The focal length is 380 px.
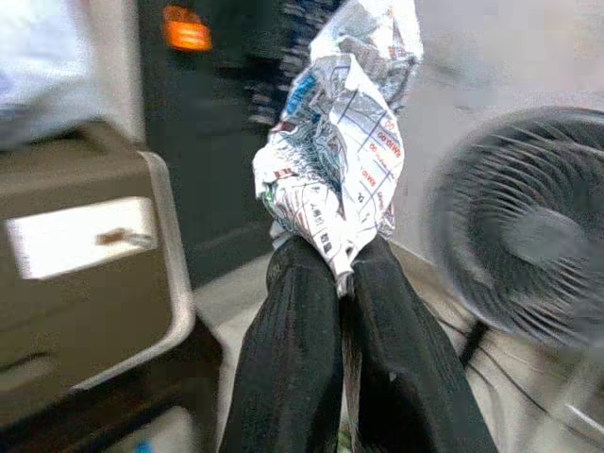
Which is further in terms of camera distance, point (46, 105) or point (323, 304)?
point (46, 105)

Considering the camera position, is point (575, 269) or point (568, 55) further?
point (568, 55)

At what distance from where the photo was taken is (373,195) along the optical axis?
85 millimetres

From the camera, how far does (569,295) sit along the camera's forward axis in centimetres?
41.9

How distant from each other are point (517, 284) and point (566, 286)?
0.047 meters

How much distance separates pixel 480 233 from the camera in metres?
0.456

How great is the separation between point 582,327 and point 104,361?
504 mm

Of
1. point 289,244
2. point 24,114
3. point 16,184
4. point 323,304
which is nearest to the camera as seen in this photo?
point 323,304

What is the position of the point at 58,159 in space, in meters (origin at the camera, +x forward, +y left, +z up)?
(0.369, 0.237, 0.063)

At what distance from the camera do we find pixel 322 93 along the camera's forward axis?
9.6cm

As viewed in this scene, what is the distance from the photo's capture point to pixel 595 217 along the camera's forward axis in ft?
1.293

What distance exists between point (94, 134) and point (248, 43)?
55.1 cm

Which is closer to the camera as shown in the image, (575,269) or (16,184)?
(16,184)

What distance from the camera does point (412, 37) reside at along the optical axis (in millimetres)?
94

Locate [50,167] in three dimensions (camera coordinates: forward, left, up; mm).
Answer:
(323, 214, 49)

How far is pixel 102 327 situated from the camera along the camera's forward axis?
1.199 ft

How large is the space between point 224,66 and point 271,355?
959 mm

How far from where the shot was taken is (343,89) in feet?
0.295

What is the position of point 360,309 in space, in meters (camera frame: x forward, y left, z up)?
(0.067, -0.010, -0.015)

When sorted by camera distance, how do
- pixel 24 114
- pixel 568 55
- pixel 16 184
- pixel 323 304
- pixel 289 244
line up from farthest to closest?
pixel 568 55, pixel 24 114, pixel 16 184, pixel 289 244, pixel 323 304

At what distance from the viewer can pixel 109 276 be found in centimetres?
35.8

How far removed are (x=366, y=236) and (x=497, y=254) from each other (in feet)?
1.411

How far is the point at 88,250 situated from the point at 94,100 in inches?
7.34
